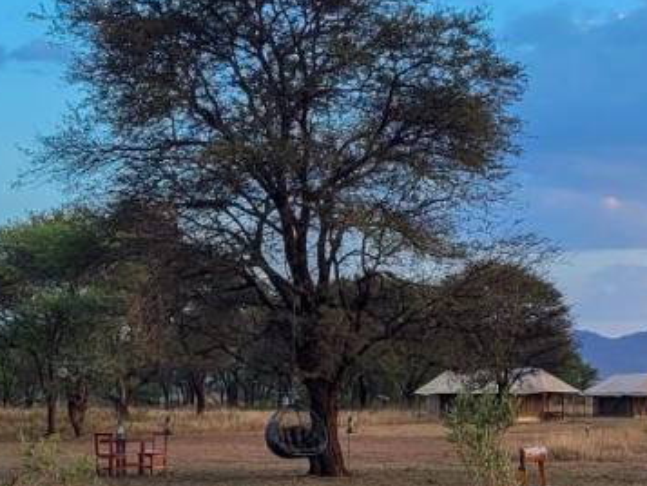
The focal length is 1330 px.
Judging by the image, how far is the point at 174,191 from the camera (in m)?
25.5

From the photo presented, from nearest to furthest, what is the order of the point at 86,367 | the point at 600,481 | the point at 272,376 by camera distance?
the point at 600,481
the point at 272,376
the point at 86,367

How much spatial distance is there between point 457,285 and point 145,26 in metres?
7.48

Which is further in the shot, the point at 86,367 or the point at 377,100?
the point at 86,367

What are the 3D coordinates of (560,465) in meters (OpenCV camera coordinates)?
(5.00, 4.67, 27.49)

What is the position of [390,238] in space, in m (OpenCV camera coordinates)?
(1.29, -0.08, 25.18)

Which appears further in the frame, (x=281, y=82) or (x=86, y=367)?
(x=86, y=367)

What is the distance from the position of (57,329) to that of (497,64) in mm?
30363

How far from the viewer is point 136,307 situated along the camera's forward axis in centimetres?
2576

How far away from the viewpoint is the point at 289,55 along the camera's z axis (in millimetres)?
25778

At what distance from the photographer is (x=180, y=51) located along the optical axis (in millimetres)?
25763

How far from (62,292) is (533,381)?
1316 inches

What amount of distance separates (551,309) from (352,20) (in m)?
7.08

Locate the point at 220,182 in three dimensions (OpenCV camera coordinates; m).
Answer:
(-1.86, -1.10, 25.07)

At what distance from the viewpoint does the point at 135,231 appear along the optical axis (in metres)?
25.5

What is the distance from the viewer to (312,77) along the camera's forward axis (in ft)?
83.6

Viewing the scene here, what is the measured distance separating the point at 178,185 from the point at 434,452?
13.1m

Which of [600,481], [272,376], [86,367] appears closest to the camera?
[600,481]

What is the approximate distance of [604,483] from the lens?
860 inches

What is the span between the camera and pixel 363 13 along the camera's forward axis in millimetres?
25395

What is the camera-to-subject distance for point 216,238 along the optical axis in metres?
25.7

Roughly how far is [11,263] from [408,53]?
110 feet
